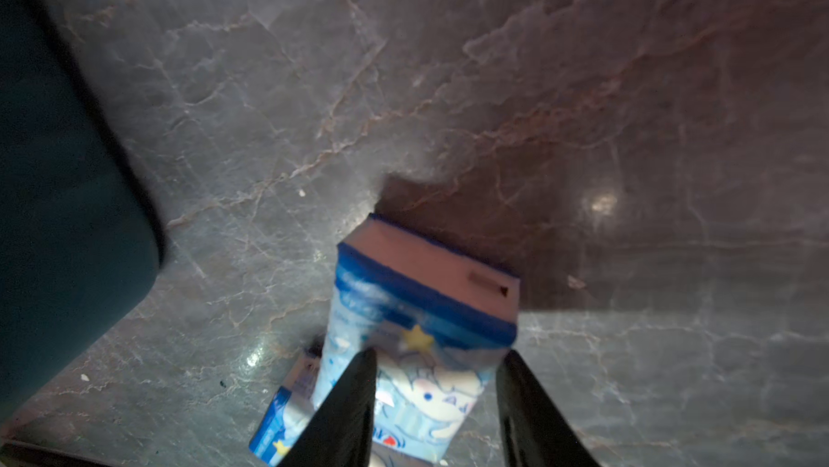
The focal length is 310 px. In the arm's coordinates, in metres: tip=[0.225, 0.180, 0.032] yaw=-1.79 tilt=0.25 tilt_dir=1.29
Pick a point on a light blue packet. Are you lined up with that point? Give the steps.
Light blue packet: pixel (417, 305)
Spot straight below the gripper: (433, 370)
Error right in the image ~ -0.004 m
Error up in the image ~ 0.026 m
Image right, in the arm's axes = (cos(yaw), sin(yaw)) = (cos(-1.79), sin(-1.79)) = (-0.217, -0.976)
Image up, in the arm's axes = (-sin(yaw), cos(yaw)) = (0.976, -0.217)
Move = error right * image right + error up * image up = -0.004 * (-0.217, -0.976) + 0.026 * (0.976, -0.217) = (0.026, -0.002) m
Target = tip + move = (0.225, 0.180) + (0.026, -0.002) = (0.251, 0.178) m
Distance to move = sqrt(0.026**2 + (-0.002)**2) = 0.026 m
Lined up (within 0.02 m)? 0.026 >= 0.02, so no
